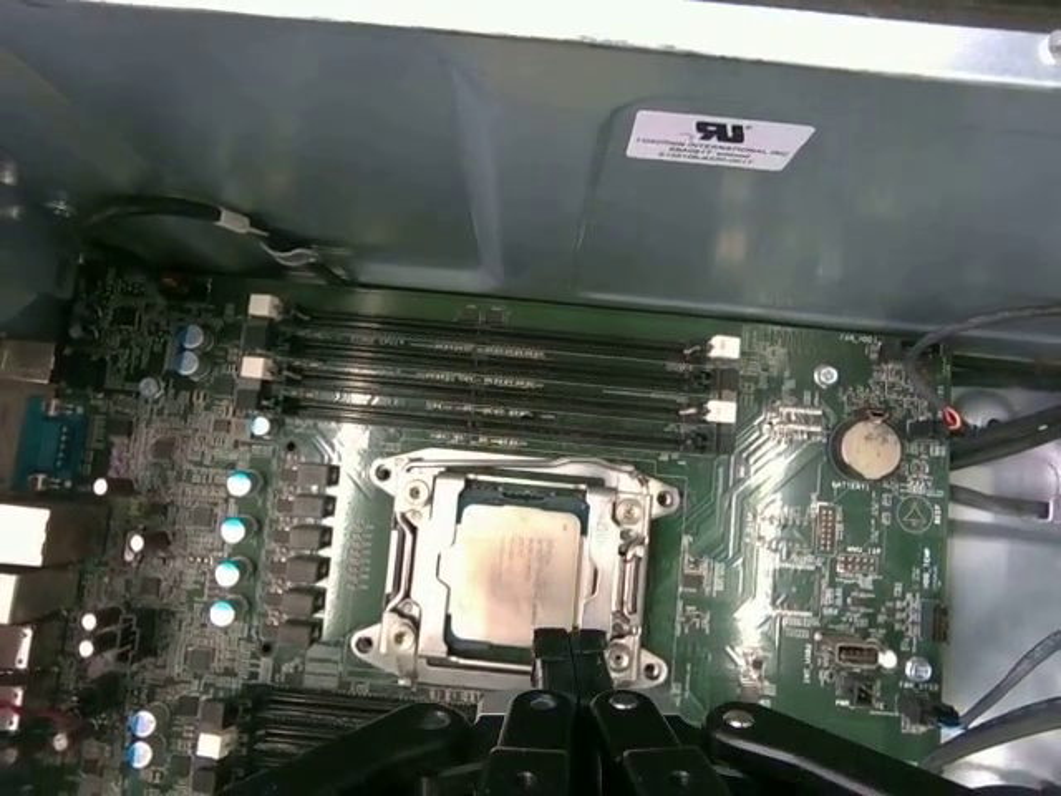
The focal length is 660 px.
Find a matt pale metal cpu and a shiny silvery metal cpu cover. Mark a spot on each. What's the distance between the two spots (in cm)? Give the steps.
Matt pale metal cpu: pixel (519, 558), depth ≈ 20.9 cm
Shiny silvery metal cpu cover: pixel (405, 572), depth ≈ 21.1 cm
Gap across the image ≈ 3.7 cm
Depth gap = 21.1 - 20.9 = 0.2 cm
Total distance = sqrt(gap across the image^2 + depth gap^2) = sqrt(3.7^2 + 0.2^2) = 3.7 cm
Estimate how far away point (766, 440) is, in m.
0.22
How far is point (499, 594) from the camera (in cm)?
20.8
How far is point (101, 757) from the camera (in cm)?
20.9
